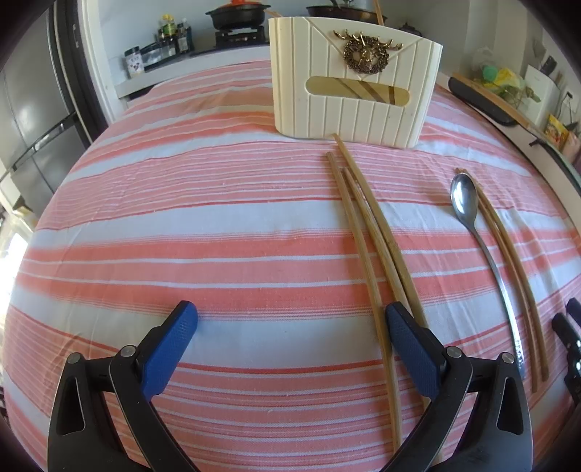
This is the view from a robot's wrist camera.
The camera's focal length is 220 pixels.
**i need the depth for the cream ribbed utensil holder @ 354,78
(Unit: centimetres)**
The cream ribbed utensil holder @ 354,78 sits 15.0 cm from the camera.

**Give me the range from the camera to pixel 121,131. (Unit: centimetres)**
From the viewpoint of this photo, pixel 121,131 is 26.8 cm away.

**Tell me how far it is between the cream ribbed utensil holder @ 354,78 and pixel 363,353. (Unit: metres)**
The straight-line distance between the cream ribbed utensil holder @ 354,78 and pixel 363,353 is 0.202 m.

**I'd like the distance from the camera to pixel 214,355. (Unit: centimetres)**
The camera is separated from pixel 214,355 by 9.7 cm.

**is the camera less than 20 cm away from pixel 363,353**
yes

